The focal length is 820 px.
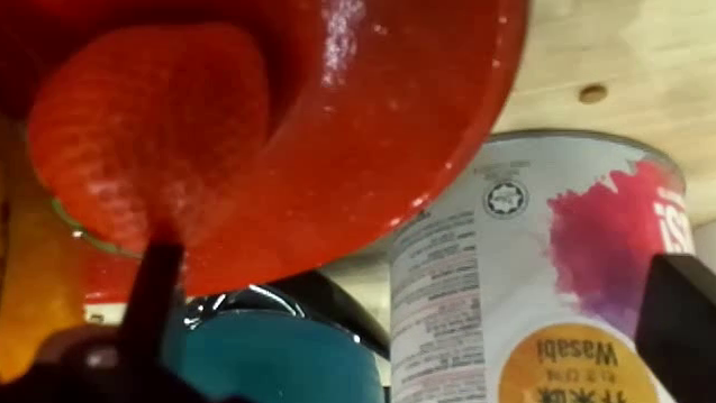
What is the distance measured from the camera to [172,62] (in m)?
0.138

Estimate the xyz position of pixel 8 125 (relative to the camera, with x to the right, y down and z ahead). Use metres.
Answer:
(-0.074, -0.016, 0.167)

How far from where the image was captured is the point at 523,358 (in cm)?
17.7

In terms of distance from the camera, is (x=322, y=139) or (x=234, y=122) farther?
(x=322, y=139)

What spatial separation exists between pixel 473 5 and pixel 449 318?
79 mm

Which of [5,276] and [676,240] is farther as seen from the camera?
[676,240]

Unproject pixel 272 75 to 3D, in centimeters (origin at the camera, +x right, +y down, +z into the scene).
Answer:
(-1.7, -2.5, 15.9)

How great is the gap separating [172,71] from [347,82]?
0.116ft

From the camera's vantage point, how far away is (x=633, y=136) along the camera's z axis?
0.604 feet

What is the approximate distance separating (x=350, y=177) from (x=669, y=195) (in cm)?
7.1

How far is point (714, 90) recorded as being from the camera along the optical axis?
168 mm

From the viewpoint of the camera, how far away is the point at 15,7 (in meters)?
0.144

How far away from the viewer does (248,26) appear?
0.486 feet

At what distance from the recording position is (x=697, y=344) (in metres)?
0.146

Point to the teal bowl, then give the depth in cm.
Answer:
(281, 372), 28.8 cm

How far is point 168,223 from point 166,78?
0.026 m

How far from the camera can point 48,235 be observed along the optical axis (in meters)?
0.170

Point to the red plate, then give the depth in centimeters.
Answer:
[392,79], 15.4 centimeters

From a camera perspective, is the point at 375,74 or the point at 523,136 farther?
the point at 523,136
